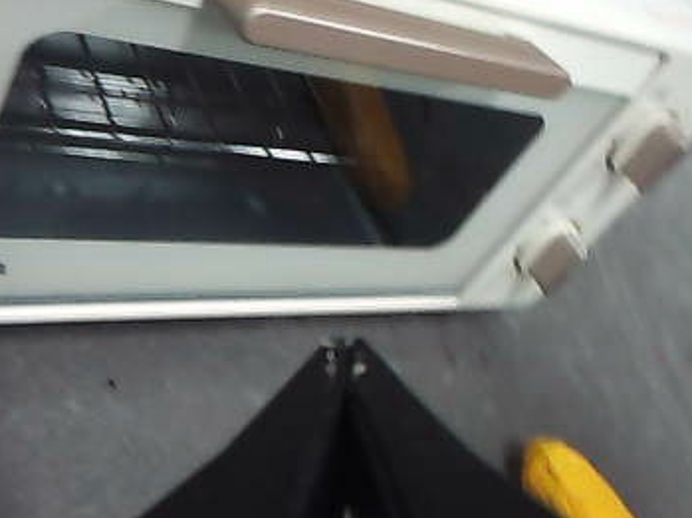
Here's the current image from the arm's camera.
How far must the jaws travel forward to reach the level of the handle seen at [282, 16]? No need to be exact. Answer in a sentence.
Along where the gripper points, the separation between its tips and the handle seen at [282, 16] is 14 cm.

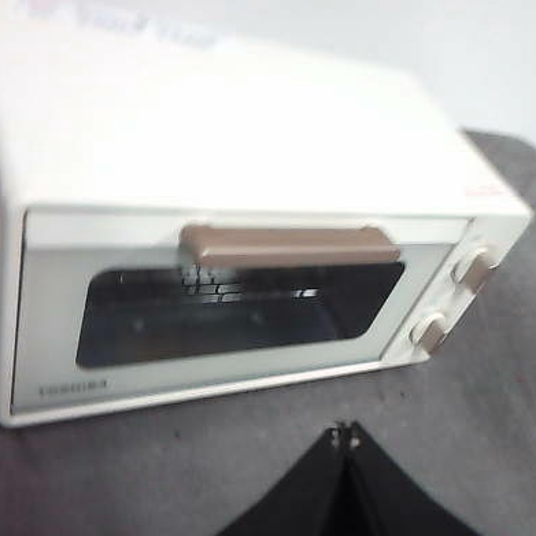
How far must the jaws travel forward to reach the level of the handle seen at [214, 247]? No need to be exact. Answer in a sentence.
Along where the gripper points, the separation between its tips and the handle seen at [214, 247] is 21 cm.

